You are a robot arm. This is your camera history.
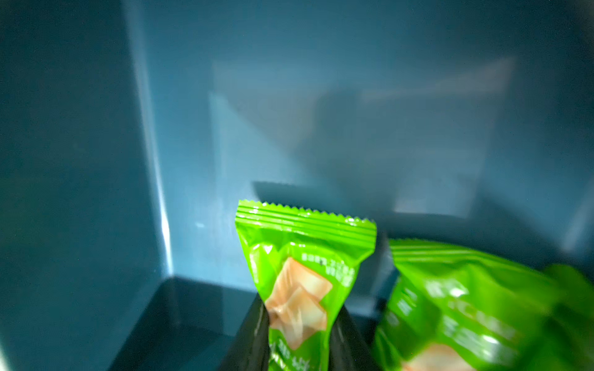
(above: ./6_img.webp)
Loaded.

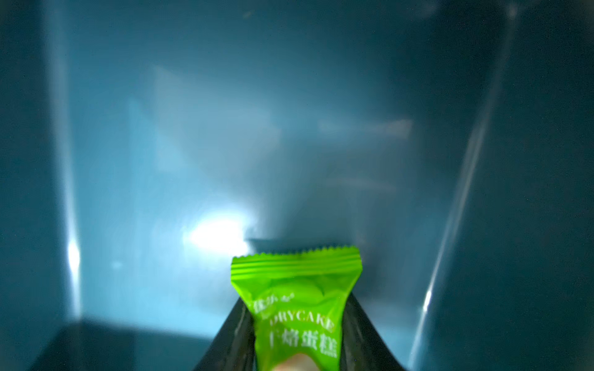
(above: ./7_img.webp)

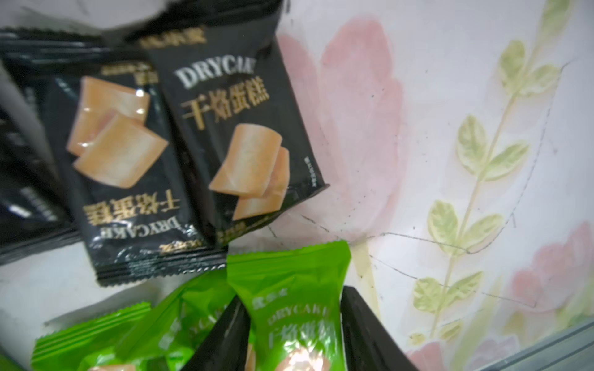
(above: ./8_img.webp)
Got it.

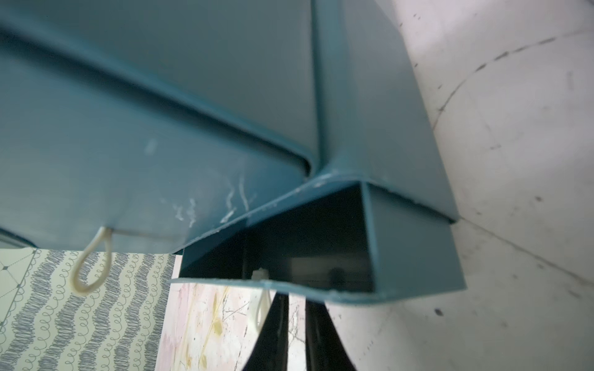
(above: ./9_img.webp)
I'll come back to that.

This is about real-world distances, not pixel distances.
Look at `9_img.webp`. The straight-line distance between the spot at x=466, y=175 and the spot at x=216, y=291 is 29.1 cm.
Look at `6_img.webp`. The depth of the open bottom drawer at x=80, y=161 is 7.7 cm.
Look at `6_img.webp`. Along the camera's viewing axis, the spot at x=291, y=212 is 8.4 cm out.
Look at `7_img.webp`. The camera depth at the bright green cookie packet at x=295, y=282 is 7.7 cm.
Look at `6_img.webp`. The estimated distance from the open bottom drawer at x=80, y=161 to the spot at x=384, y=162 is 11.6 cm.
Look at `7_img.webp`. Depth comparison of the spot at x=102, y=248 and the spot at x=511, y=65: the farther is the spot at x=102, y=248.
